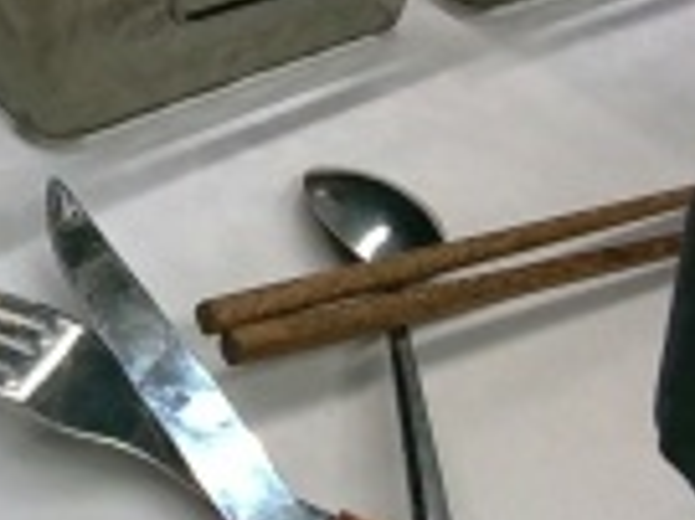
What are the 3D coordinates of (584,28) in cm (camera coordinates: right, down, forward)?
(8.3, -8.4, 41.9)

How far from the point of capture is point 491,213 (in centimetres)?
32.0

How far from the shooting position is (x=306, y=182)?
29.6cm

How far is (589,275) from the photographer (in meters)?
0.294

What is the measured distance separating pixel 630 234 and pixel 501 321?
2.51 inches

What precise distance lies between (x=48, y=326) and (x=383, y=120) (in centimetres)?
14.8

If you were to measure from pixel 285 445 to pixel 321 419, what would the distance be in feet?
0.039

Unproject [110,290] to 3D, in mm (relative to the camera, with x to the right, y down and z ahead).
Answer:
(-50, 7, 232)

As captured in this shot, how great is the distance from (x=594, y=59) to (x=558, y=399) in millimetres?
168

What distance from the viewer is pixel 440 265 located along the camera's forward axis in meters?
0.272

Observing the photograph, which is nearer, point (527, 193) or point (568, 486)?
point (568, 486)

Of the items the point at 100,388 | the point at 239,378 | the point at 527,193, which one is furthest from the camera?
the point at 527,193

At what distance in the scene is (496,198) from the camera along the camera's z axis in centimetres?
32.5

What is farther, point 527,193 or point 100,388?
point 527,193

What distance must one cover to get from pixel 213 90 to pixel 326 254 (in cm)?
6.8

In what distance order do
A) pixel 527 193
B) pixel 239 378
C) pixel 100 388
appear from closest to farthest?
pixel 100 388, pixel 239 378, pixel 527 193

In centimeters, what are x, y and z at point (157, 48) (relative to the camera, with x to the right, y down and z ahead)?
(-4.9, -5.4, 28.2)

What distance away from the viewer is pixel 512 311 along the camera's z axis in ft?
0.959

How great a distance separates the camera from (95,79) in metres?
0.271

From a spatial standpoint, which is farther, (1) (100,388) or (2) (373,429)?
(2) (373,429)

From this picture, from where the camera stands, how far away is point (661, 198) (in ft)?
1.074

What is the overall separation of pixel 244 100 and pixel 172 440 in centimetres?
13.4

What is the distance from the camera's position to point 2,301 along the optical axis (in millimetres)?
221
